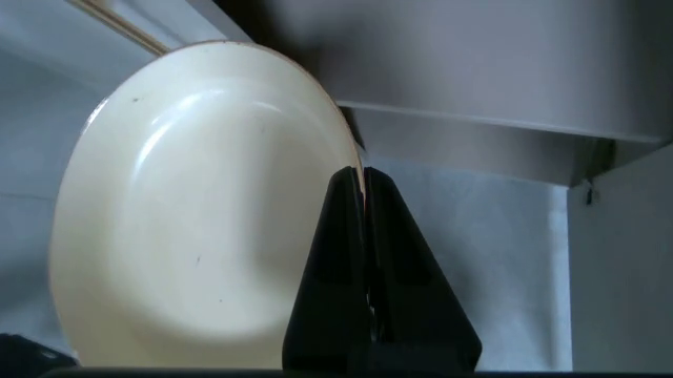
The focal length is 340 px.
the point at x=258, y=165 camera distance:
165 mm
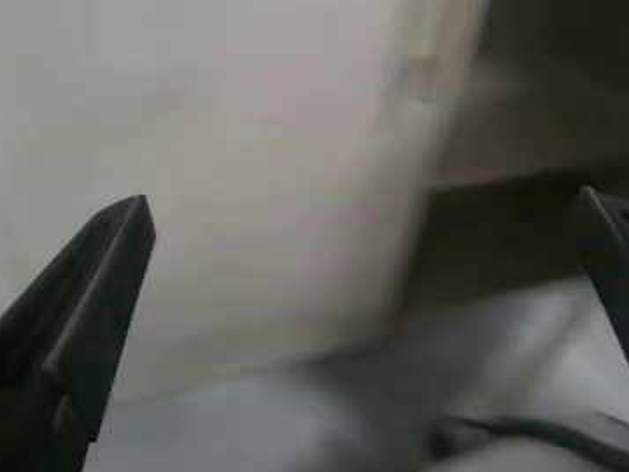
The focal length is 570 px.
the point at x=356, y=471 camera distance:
806 mm
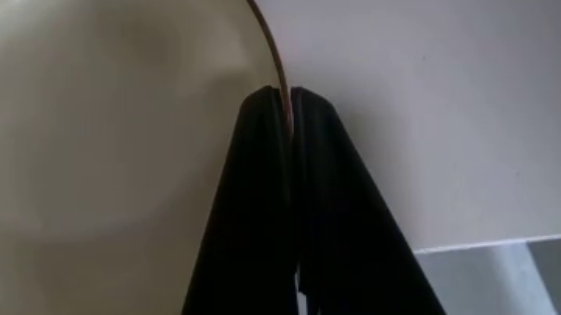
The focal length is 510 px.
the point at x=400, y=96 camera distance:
158 mm
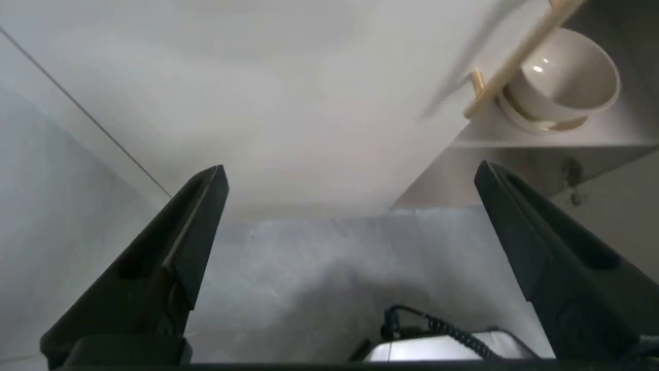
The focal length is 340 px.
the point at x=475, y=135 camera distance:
482 mm
